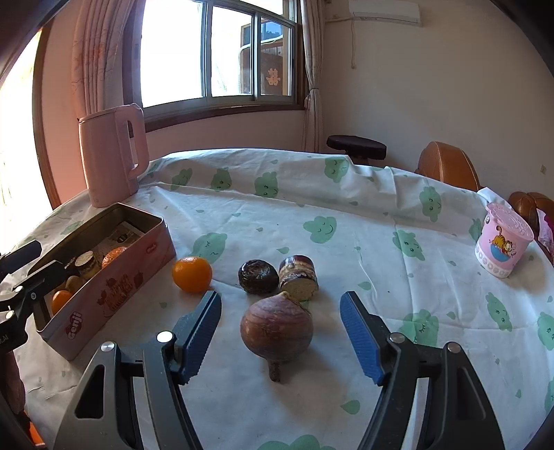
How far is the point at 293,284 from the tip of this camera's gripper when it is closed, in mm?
48

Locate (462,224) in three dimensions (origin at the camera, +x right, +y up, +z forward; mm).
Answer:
(320, 25, 270)

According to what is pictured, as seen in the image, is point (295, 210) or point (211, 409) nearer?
point (211, 409)

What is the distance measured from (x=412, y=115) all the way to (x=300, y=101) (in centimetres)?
123.6

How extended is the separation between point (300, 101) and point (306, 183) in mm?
2134

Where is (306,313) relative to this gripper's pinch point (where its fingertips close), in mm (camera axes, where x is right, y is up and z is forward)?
(17, -14, 6)

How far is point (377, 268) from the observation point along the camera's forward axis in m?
0.22

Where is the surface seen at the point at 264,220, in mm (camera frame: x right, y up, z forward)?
(-22, 26, 299)

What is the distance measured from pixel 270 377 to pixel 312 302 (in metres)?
0.08

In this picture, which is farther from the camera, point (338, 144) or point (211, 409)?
point (338, 144)

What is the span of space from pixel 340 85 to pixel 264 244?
98.30 inches

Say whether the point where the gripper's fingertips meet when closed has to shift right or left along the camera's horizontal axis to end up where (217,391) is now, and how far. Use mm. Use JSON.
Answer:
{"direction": "left", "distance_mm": 45}

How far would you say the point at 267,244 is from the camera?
25.5 centimetres

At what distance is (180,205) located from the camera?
335 millimetres

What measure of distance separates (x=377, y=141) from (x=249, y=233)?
233.8 centimetres

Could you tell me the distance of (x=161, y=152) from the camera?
106.4 centimetres

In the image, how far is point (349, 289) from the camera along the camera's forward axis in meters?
0.20

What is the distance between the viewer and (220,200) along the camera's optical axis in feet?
1.14

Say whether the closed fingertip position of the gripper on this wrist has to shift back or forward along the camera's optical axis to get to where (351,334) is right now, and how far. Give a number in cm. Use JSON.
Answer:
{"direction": "back", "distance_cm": 3.6}

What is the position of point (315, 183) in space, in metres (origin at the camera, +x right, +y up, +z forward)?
(0.059, 0.091, 0.341)

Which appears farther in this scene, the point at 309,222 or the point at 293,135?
the point at 293,135

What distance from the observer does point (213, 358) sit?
0.14 meters

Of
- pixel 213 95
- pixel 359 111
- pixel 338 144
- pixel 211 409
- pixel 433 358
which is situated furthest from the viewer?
pixel 359 111

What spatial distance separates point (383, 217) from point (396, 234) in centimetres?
4.4

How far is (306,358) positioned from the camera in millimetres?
143

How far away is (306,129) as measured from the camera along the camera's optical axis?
2.10m

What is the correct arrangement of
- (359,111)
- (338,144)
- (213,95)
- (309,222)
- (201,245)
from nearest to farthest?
(201,245) < (309,222) < (213,95) < (338,144) < (359,111)
